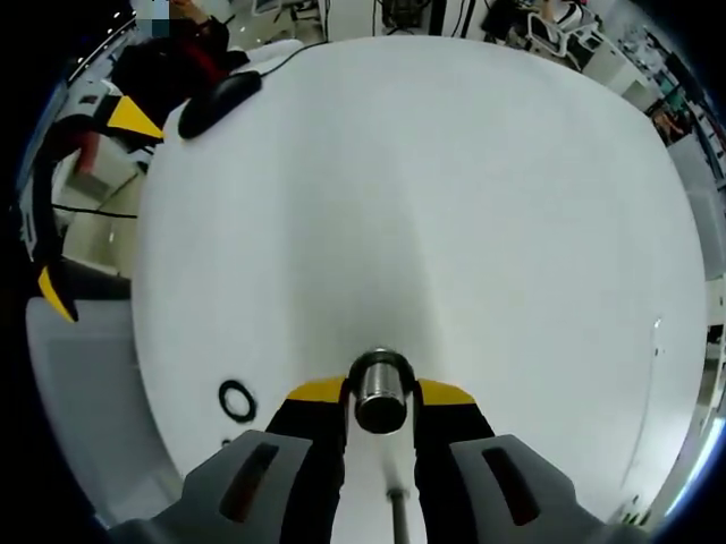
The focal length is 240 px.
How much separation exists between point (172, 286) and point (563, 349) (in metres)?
0.320

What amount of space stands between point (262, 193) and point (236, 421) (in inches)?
6.90

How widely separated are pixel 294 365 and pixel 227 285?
2.97 inches

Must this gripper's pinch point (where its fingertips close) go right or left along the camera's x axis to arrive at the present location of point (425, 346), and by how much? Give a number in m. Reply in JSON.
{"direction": "right", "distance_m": 0.030}

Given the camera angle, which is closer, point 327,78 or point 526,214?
point 526,214

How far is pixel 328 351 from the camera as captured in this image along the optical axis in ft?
0.469

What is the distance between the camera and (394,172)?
0.521 feet

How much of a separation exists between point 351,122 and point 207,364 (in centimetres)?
22.3

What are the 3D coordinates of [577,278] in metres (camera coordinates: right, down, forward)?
(0.167, 0.001, 0.141)

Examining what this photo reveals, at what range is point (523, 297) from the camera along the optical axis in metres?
0.142

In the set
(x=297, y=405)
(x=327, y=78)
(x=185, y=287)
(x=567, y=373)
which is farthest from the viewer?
(x=327, y=78)

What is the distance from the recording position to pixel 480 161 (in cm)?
15.8

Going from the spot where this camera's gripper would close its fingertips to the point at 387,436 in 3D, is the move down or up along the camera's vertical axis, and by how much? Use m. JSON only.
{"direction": "down", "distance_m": 0.043}

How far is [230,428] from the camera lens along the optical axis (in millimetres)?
136

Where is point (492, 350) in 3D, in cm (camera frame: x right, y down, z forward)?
(8.0, 4.9, 13.8)

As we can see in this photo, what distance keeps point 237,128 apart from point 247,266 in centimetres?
14.6

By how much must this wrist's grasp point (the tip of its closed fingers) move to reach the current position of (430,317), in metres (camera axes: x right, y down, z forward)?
(0.033, -0.036, 0.018)

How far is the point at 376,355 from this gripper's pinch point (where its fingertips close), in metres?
0.019

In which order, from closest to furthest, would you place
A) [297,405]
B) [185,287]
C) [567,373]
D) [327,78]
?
[297,405], [567,373], [185,287], [327,78]

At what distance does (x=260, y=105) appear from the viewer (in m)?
0.179

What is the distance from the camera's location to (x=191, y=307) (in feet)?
0.498

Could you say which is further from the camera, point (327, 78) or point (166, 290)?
point (327, 78)

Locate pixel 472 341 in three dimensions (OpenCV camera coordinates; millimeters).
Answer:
(65, 41, 140)

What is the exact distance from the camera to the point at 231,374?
0.469 feet

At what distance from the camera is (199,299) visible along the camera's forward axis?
0.152 m

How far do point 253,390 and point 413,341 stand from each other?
115 mm
